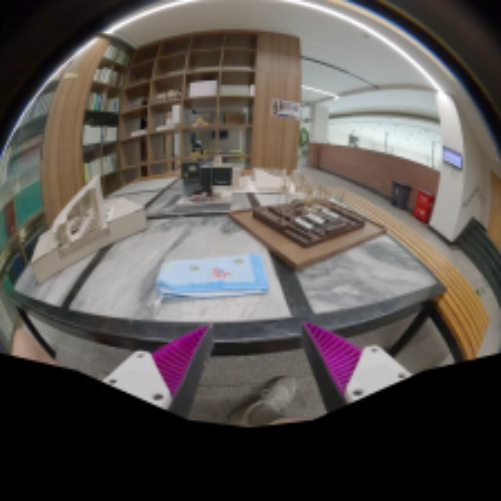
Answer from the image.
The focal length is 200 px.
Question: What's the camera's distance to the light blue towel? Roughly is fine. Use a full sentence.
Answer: The z-distance from the camera to the light blue towel is 441 mm.

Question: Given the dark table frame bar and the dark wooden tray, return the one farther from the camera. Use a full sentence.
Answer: Between the dark wooden tray and the dark table frame bar, the one that lies farther from the camera is the dark wooden tray.

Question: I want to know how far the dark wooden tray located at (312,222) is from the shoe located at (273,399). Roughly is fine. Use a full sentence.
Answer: The real-world distance between the dark wooden tray and the shoe is approximately 627 mm.

